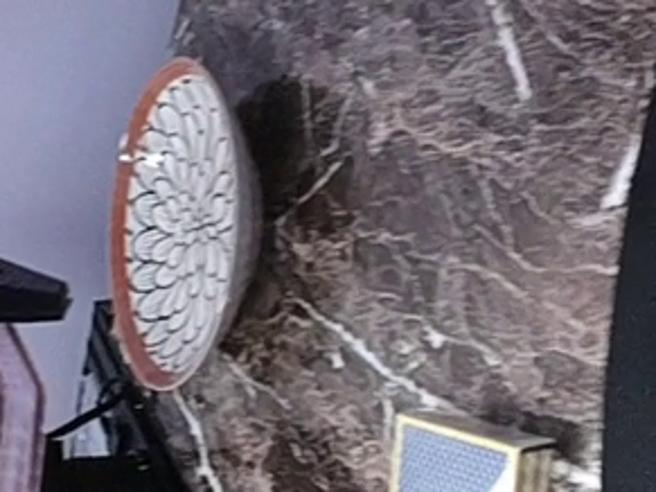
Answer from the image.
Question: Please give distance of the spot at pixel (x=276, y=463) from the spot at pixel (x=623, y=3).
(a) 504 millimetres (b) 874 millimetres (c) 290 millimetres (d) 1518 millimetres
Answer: (c) 290 millimetres

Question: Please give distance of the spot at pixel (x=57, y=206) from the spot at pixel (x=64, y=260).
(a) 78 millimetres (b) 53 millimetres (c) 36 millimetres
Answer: (b) 53 millimetres

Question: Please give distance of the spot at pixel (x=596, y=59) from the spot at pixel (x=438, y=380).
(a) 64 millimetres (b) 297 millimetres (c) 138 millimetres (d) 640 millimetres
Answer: (c) 138 millimetres

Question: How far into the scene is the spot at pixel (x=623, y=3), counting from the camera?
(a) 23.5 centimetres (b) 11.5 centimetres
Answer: (a) 23.5 centimetres

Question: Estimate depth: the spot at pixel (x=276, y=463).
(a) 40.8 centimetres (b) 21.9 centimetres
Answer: (a) 40.8 centimetres

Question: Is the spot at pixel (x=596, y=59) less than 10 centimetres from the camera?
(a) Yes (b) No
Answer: (b) No

